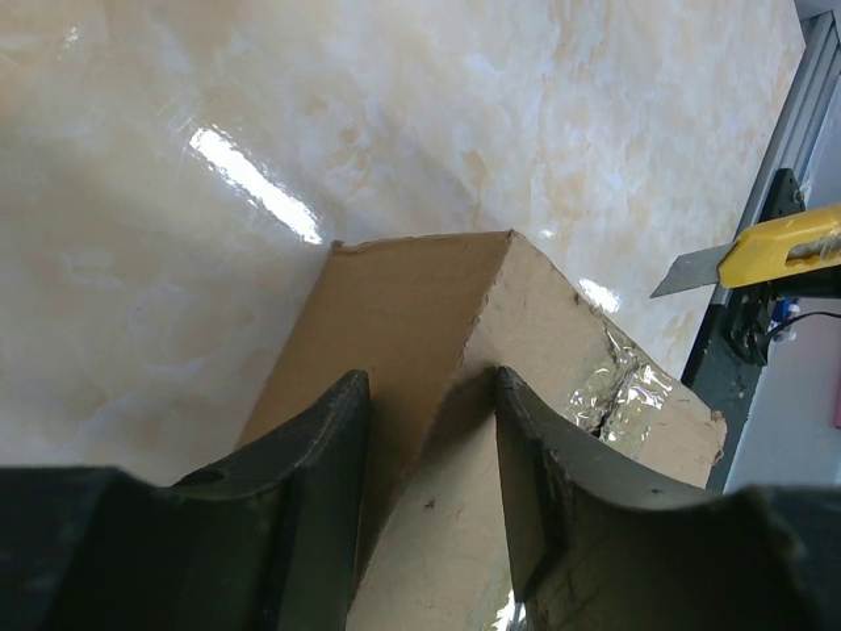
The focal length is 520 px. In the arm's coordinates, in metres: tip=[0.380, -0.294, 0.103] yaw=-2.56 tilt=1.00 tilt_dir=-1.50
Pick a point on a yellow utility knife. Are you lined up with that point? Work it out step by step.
Yellow utility knife: pixel (786, 246)
Where the gripper would land if it went straight down: (430, 382)
Gap right in the image ≈ 0.082 m
Gap up in the image ≈ 0.038 m
Image right, in the arm's axes = (cos(yaw), sin(yaw)) = (cos(-2.56), sin(-2.56)) = (-0.836, -0.549)
Image up, in the arm's axes = (-sin(yaw), cos(yaw)) = (0.549, -0.836)
Move = gap right × image right + gap up × image up = 0.082 × (-0.836, -0.549) + 0.038 × (0.549, -0.836) = (-0.048, -0.077) m
New position = tip + move = (0.380, -0.294) + (-0.048, -0.077) = (0.332, -0.371) m
Length of the move = √((-0.048)² + (-0.077)²) = 0.091 m
Lined up (within 0.02 m)? 0.091 ≥ 0.02, so no
